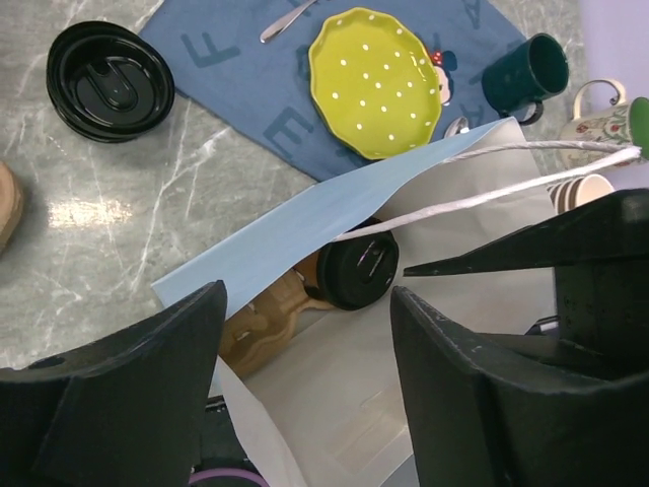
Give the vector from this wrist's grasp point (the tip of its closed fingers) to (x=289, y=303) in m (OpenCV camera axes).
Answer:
(-0.027, 0.040, 0.246)

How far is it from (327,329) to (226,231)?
6.01 inches

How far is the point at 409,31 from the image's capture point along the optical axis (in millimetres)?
526

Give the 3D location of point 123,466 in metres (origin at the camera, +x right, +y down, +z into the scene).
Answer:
(-0.039, 0.043, 0.077)

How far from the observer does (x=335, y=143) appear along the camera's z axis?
0.486 metres

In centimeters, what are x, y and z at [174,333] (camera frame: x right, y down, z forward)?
(-3.7, 2.2, 9.9)

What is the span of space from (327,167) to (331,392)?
0.286m

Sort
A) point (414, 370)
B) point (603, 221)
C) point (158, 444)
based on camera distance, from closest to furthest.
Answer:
point (158, 444), point (414, 370), point (603, 221)

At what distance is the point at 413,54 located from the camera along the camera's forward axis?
537 mm

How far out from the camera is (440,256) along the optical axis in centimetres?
33.4

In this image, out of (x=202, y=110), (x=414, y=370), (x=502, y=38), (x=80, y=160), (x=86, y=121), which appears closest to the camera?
(x=414, y=370)

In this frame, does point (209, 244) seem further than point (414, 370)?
Yes

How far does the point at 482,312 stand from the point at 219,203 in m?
0.286

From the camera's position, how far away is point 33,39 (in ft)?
1.194

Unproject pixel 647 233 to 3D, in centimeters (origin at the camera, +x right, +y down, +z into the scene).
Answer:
(10.0, -0.4, 12.1)

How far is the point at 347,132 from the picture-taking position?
490 mm

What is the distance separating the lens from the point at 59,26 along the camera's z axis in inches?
14.70

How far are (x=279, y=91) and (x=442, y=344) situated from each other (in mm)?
429

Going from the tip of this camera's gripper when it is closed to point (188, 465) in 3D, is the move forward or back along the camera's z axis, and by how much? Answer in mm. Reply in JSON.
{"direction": "back", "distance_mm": 38}

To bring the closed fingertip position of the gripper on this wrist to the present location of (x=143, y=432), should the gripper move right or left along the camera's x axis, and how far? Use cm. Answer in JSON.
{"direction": "left", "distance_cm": 3.2}

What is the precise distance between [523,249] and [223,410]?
355mm

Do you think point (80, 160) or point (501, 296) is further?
point (80, 160)

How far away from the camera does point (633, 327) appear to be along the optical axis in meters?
0.142

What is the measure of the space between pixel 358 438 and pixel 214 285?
13.5 centimetres

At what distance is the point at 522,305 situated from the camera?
25.2 cm

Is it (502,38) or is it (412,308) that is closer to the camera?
(412,308)

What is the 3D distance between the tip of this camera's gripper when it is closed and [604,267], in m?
0.118
